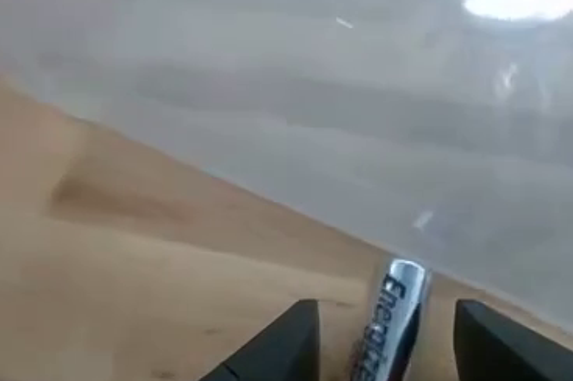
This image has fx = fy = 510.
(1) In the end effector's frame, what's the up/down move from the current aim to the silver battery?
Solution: 0.7 cm down.
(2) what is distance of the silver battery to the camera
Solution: 10.7 cm.
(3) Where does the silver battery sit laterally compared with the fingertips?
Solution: 0.5 cm to the left.
